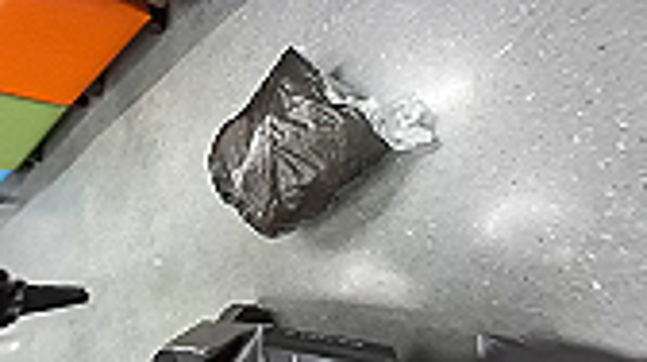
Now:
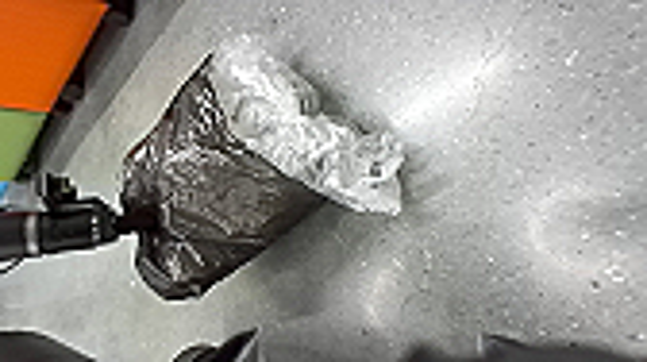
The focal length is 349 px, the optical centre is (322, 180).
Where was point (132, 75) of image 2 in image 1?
[163, 77]
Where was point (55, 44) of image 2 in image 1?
[95, 46]
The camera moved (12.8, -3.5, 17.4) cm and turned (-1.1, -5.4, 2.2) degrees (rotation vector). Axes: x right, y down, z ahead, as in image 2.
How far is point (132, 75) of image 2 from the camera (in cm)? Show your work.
Same point in image 1: (163, 77)
Lens distortion: small
With the camera's turn undone = (163, 77) rotated by (1.1, 5.4, -2.2) degrees = (197, 79)
Parallax in x = 197 − 132 = 65 px
Pixels from centre = 197 − 322 = -125 px
Depth = (focal length × move right − pixels from centre × move ahead) / parallax = (349 × 12.8 − (-125) × 17.4) / 65 = (4467.2 − (-2175)) / 65 = 6642.2 / 65 = 102.2 cm
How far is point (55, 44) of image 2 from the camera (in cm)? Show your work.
Same point in image 1: (95, 46)
Lens distortion: small
With the camera's turn undone = (95, 46) rotated by (1.1, 5.4, -2.2) degrees = (133, 54)
Parallax in x = 133 − 55 = 78 px
Pixels from centre = 133 − 322 = -189 px
Depth = (focal length × move right − pixels from centre × move ahead) / parallax = (349 × 12.8 − (-189) × 17.4) / 78 = (4467.2 − (-3288.6)) / 78 = 7755.8 / 78 = 99.4 cm
